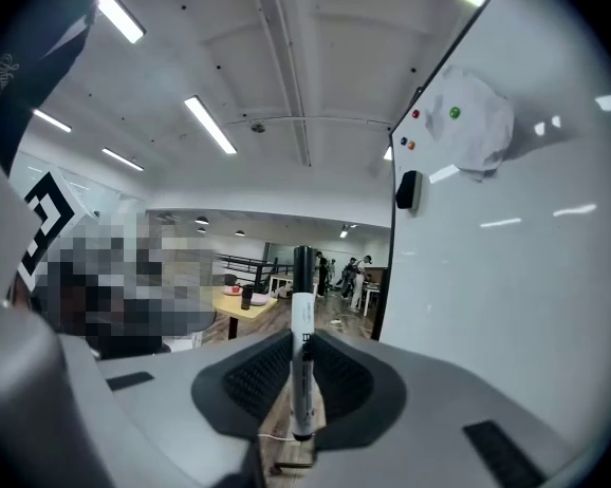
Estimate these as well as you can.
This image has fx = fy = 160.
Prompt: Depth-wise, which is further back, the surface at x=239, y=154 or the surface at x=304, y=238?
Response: the surface at x=304, y=238

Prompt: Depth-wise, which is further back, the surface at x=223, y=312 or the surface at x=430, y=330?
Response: the surface at x=223, y=312

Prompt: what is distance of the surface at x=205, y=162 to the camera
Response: 345cm

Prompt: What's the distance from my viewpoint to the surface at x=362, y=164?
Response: 302cm

